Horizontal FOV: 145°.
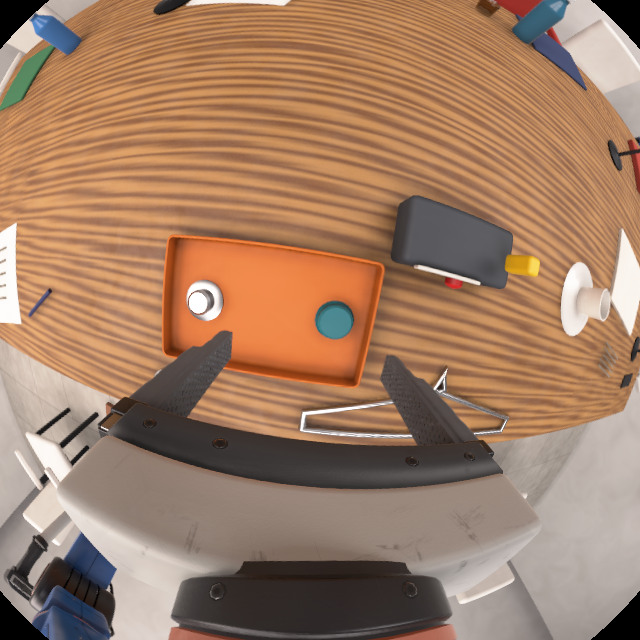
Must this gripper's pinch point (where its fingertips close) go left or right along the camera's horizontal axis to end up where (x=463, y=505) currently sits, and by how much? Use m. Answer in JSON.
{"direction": "right", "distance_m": 0.048}

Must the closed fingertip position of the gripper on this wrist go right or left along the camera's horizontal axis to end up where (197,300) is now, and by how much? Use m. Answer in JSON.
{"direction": "left", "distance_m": 0.156}

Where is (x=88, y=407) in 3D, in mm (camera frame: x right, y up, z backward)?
(-1714, -648, -1231)

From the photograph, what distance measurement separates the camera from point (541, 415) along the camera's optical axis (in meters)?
0.438

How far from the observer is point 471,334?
1.227 feet

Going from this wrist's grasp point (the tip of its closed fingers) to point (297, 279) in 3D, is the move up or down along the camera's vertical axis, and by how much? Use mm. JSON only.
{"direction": "up", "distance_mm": 86}

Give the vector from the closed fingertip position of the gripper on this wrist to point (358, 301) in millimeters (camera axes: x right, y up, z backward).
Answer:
(63, 57, -144)

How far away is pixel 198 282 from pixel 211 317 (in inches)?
2.13

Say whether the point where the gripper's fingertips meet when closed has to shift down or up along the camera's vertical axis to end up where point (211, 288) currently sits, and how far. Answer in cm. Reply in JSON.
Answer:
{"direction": "up", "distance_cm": 7.5}

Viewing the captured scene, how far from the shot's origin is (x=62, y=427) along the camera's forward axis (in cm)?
128.3

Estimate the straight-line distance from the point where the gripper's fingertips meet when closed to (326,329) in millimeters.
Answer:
135

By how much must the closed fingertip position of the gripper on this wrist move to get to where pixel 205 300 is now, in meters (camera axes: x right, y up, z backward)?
(-0.144, 0.057, -0.109)

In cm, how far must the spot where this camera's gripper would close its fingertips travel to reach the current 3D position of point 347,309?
14.6

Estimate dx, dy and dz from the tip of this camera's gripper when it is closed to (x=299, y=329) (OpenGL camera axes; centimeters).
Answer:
(-2.0, 1.7, -15.0)

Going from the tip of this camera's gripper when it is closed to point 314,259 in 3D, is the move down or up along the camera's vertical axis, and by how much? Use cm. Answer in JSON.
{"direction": "up", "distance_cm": 11.2}

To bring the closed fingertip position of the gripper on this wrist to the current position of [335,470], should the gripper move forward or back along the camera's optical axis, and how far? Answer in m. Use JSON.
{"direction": "back", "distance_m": 0.144}

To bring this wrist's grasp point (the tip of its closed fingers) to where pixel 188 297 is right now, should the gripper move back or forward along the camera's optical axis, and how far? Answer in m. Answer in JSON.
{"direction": "forward", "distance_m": 0.127}

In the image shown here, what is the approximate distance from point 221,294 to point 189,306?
0.049 m

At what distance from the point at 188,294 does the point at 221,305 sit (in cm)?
5.5

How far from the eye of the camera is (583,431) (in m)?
1.580
